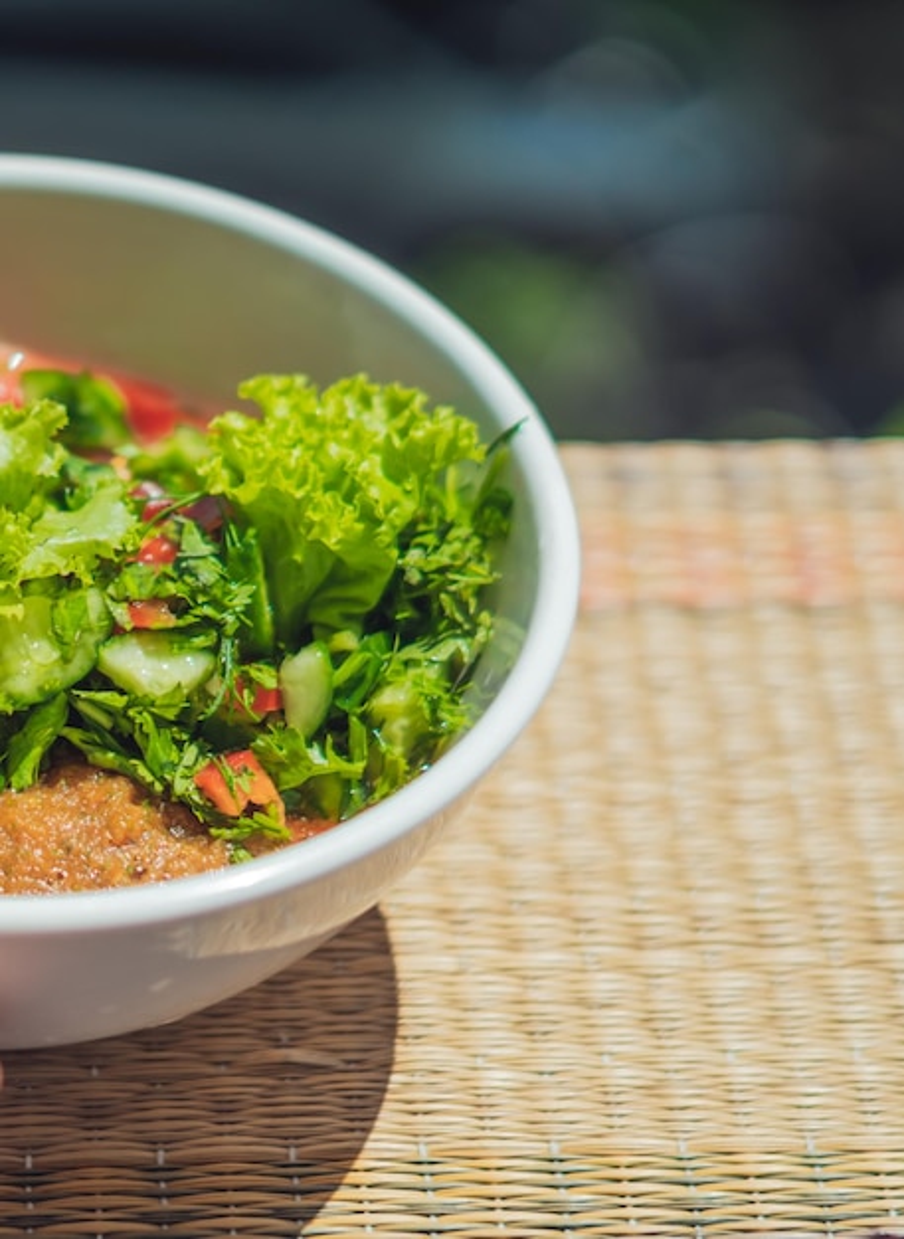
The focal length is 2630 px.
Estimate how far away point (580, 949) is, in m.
0.626
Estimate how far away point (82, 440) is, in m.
0.648
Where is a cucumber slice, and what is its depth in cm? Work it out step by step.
Position in the image: (155, 664)
Edges: (97, 658), (212, 669)
Size in the image = √((212 - 97)² + (669 - 658)²) = 116 px
Real size ≈ 2.5 cm
Depth = focal length · real size / size in the image = 2630 · 2.5 / 116 = 56.7 cm
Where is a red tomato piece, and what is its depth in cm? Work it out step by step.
Position in the image: (238, 784)
Edges: (198, 772), (281, 798)
Size in the image = √((281 - 198)² + (798 - 772)²) = 87 px
Real size ≈ 1.8 cm
Depth = focal length · real size / size in the image = 2630 · 1.8 / 87 = 54.4 cm
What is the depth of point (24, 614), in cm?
55.3
